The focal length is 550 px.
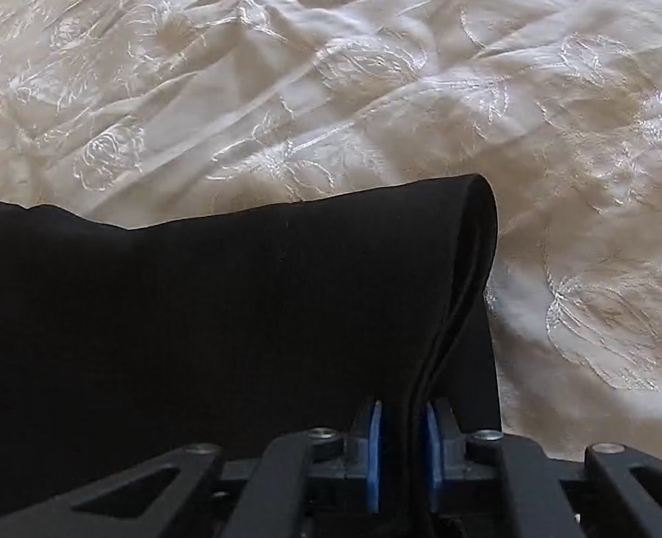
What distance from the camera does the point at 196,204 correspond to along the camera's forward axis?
25.8 centimetres

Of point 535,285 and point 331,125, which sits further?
point 331,125

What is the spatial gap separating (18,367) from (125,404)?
64 millimetres

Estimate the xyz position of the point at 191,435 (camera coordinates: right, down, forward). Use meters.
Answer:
(-0.047, 0.055, 0.175)

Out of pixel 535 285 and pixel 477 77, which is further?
pixel 477 77

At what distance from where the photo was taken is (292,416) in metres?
0.160

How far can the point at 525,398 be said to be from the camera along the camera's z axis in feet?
0.580

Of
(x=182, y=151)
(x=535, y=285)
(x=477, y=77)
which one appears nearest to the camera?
(x=535, y=285)

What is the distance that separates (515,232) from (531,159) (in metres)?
0.031

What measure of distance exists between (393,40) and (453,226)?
0.506 feet

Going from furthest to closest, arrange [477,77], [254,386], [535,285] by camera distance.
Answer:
[477,77], [535,285], [254,386]

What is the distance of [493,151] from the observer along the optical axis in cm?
21.3

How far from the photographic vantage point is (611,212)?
0.605 ft

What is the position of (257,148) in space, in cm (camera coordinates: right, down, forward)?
(-3.6, -5.7, 25.9)

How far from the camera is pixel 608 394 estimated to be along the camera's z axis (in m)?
0.164

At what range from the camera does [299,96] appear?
0.264 meters

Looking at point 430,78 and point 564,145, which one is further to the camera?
point 430,78

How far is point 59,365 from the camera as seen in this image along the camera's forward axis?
20.3 centimetres

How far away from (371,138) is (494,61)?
67mm

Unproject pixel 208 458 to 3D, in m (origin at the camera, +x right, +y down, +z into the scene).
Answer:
(-0.021, 0.031, 0.087)

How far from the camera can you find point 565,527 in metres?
0.060

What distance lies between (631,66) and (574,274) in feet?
0.325

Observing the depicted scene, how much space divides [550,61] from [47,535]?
0.789 ft
